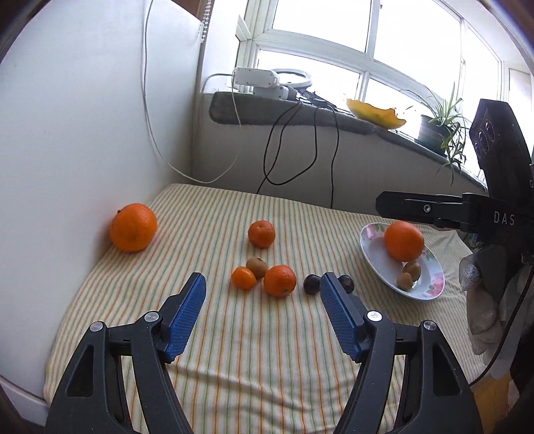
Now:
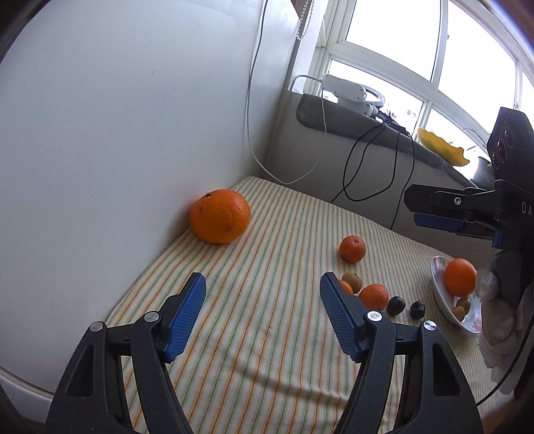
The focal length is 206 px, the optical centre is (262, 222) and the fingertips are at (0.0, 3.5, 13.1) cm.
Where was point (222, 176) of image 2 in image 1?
[138, 190]
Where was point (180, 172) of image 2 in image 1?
[91, 197]
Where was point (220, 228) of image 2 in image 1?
[127, 238]
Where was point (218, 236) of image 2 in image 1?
[130, 245]
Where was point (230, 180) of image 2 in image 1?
[149, 191]
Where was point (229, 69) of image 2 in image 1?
[116, 99]
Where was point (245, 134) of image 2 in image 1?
[154, 148]
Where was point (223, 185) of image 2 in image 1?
[142, 198]
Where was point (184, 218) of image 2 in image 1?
[106, 234]
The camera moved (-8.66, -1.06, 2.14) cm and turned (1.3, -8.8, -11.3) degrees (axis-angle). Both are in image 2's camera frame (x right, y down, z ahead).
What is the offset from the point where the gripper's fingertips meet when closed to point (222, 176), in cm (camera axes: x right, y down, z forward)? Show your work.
Match in image 1: (138, 190)
Lens distortion: too large to triangulate
Depth ≈ 30.5 cm
Right of the camera ≈ -6.2 cm
Down from the camera ≈ -6.9 cm
From the fingertips = (right, down, depth) − fingertips = (-6.2, -6.9, 30.5) − (0.0, 3.5, 13.1) = (-6.2, -10.4, 17.4) cm
Between the fingers? no
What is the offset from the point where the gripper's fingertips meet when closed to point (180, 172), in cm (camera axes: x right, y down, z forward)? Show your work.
Match in image 1: (91, 197)
Lens distortion: too large to triangulate
Depth ≈ 19.4 cm
Right of the camera ≈ -8.4 cm
Down from the camera ≈ -5.1 cm
From the fingertips = (right, down, depth) − fingertips = (-8.4, -5.1, 19.4) − (0.0, 3.5, 13.1) = (-8.4, -8.6, 6.3) cm
Between the fingers? no
